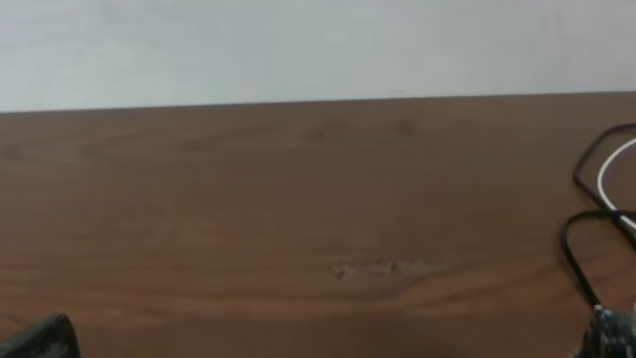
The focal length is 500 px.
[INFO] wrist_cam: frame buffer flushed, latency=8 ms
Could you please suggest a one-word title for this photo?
Tabletop
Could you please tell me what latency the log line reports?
The log line reports a latency of 8 ms.
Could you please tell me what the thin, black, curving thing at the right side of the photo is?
A black cable
Estimate the distance from the camera to the pale wall near 296,2. Reply in plain English.
About 0.555 m.
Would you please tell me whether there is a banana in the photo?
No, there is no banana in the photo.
